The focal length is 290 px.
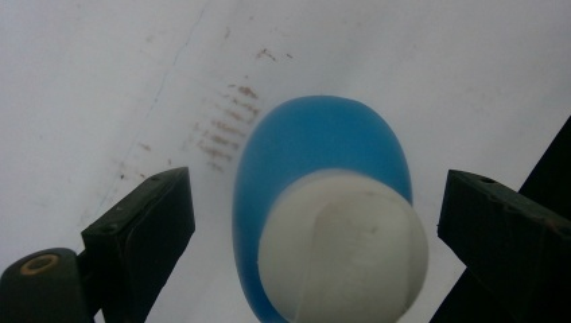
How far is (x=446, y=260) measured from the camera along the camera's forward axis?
25.3 centimetres

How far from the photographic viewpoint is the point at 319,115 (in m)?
0.078

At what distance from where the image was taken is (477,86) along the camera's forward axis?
23.6 centimetres

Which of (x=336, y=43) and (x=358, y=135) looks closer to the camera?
(x=358, y=135)

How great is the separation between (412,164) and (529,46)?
13.1 centimetres

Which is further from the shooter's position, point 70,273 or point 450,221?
point 450,221

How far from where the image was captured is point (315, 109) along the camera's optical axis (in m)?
0.080

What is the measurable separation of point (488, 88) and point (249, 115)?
0.641ft

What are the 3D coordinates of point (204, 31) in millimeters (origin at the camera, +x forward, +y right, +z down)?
(230, -65, -103)

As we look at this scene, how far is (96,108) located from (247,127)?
0.124 meters

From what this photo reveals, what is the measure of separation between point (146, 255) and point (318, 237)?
1.72 inches

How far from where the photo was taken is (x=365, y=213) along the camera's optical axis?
0.044m

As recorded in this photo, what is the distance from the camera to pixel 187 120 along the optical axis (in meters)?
0.237

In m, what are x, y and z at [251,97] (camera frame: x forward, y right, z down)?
(0.236, -0.028, -0.052)

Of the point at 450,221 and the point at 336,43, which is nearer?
the point at 450,221

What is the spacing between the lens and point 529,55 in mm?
233

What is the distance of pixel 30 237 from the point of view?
9.78 inches

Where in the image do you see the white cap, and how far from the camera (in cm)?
(344,245), 4.4 cm
